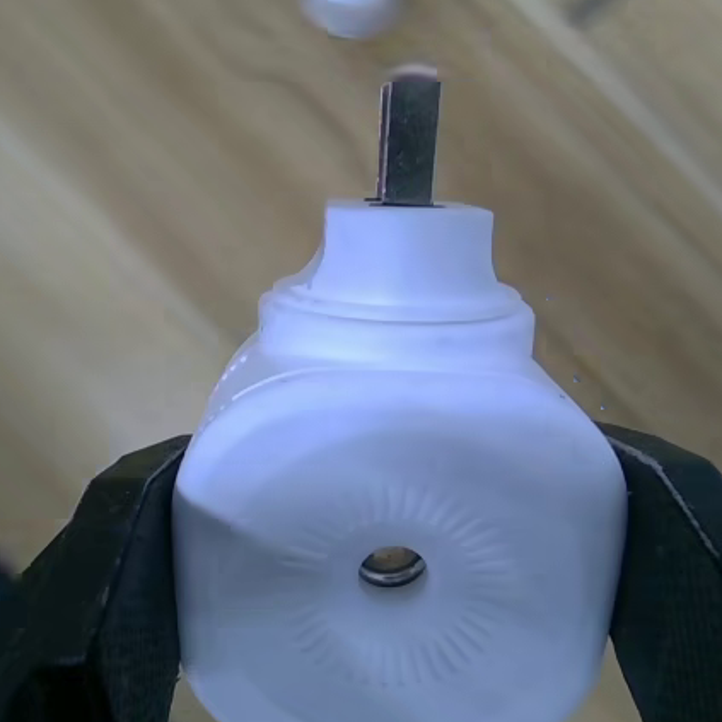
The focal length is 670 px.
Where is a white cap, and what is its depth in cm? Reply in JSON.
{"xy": [352, 5], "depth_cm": 18.9}
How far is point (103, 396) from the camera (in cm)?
19.8
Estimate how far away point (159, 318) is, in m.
0.197
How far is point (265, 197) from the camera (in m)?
0.196
